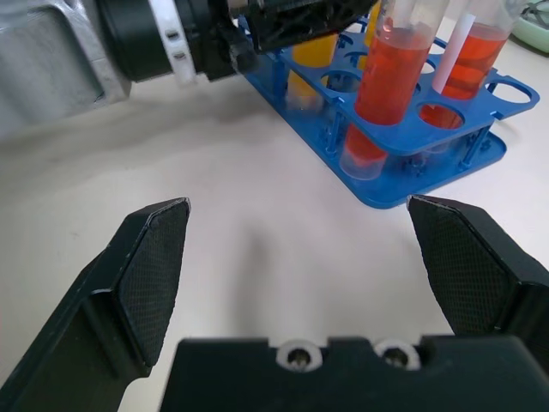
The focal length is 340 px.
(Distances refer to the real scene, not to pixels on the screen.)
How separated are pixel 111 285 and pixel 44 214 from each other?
0.151 metres

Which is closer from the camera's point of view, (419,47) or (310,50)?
(419,47)

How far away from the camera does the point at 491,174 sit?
0.731ft

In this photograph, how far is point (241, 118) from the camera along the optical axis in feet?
0.825

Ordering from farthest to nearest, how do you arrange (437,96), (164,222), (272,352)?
(437,96)
(164,222)
(272,352)

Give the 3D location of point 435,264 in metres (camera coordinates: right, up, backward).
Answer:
(0.043, -0.016, -0.088)

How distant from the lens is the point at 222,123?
246mm

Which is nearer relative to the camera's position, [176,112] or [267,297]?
[267,297]

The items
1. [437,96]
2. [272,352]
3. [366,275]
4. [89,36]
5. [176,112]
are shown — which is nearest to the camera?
[272,352]

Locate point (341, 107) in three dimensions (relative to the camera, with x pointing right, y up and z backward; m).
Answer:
(0.040, 0.055, -0.192)

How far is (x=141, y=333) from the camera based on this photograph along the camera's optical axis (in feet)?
0.222

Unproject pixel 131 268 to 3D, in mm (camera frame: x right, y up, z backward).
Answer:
(-27, -12, -66)

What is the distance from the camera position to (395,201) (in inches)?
7.83

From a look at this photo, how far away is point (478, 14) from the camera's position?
17.5cm

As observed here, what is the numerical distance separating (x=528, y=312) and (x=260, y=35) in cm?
14.6

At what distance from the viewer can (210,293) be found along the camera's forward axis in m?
0.154

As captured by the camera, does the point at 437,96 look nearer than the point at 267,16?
No

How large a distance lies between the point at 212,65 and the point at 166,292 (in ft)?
0.440

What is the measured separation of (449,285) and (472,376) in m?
0.040

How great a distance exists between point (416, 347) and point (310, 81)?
0.611ft

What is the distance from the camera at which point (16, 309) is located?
0.471 feet

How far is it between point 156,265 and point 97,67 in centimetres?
11.7

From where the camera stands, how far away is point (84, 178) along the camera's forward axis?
198mm
